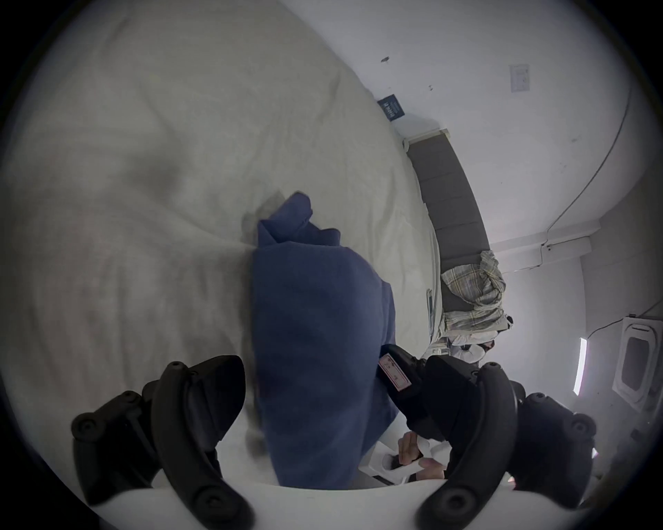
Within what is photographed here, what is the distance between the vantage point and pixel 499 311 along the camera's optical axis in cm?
64.8

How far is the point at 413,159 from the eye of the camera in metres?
1.007

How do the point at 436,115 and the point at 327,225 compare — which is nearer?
the point at 327,225

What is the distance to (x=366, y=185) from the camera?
1.022ft

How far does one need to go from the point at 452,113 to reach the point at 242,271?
4.689ft

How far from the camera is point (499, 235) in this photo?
2.861m

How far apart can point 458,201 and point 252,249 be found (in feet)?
3.444

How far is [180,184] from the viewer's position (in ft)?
0.268

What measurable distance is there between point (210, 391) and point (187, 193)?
0.099 meters

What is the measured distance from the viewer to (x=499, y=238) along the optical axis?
3059 millimetres

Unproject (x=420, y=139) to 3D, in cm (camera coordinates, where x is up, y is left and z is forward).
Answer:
(80.3, -56.7, 100.8)

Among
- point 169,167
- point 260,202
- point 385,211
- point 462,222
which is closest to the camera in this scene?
point 169,167

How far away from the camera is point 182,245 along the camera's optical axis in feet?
0.274

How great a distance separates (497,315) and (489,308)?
0.067 m

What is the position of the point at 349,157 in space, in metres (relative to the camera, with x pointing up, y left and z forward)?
(0.169, -0.028, 0.277)

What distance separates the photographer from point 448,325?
2.507ft

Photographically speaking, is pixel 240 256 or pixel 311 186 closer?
pixel 240 256

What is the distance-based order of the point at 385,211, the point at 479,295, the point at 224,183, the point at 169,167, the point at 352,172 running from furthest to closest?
1. the point at 479,295
2. the point at 385,211
3. the point at 352,172
4. the point at 224,183
5. the point at 169,167

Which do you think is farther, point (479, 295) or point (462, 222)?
point (462, 222)

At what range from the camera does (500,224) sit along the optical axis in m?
2.410

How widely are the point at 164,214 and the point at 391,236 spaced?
364 millimetres

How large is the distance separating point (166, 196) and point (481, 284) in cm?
97.4

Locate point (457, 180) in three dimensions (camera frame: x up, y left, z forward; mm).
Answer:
(455, -673, 851)
